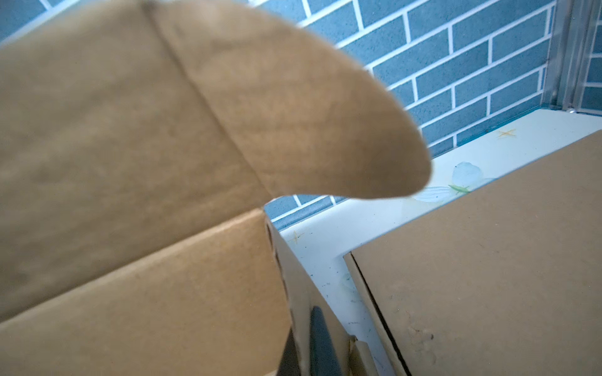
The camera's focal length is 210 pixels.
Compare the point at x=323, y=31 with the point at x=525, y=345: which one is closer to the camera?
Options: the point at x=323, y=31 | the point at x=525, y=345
the point at x=525, y=345
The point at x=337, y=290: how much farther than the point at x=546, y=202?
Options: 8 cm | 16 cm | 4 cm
8 cm
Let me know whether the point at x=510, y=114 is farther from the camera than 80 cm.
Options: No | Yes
No
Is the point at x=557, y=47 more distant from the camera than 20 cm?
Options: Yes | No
Yes
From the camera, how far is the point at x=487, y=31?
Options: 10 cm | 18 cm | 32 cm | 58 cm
32 cm
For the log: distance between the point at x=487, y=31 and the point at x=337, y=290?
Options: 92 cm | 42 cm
42 cm
